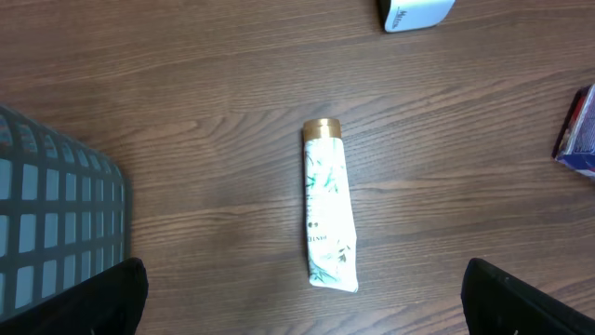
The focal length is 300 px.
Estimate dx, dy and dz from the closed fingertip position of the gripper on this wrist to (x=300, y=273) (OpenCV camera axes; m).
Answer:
(0.003, 0.100, 0.293)

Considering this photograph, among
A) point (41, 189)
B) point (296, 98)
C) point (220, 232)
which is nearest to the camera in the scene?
point (41, 189)

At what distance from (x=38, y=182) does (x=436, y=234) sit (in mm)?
421

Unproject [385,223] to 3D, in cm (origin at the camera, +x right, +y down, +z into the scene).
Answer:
(11.4, 7.3, 39.9)

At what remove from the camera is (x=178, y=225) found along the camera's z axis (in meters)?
0.39

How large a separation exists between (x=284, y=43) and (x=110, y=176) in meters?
0.28

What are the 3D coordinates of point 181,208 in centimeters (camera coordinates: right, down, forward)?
(-15.4, 5.3, 39.6)

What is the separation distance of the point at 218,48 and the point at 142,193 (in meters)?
0.22

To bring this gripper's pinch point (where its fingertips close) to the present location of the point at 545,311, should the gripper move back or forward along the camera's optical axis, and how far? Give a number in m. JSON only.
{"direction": "back", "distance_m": 0.033}

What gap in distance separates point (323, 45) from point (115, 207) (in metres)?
0.34

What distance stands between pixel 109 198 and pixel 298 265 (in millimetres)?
235

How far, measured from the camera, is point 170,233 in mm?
391

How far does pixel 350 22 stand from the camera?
43.5cm

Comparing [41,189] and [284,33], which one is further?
[284,33]

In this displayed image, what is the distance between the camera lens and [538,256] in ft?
1.31

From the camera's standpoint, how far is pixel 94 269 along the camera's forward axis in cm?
29.5

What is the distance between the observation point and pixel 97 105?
1.348 feet

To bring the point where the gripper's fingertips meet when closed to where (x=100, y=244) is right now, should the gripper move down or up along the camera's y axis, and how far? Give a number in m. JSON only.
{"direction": "down", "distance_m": 0.044}

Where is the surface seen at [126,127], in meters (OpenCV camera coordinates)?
(-0.234, -0.057, 0.408)

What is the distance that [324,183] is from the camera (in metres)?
0.36

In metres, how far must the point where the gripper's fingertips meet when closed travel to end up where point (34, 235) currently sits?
0.22

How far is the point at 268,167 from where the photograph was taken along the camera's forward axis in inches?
15.94

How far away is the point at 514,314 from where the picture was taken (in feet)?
0.22

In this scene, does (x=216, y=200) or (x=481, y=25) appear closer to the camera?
(x=216, y=200)

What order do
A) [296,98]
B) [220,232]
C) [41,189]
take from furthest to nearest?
[296,98], [220,232], [41,189]

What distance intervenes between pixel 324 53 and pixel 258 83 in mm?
103

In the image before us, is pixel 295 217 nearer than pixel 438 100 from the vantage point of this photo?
Yes
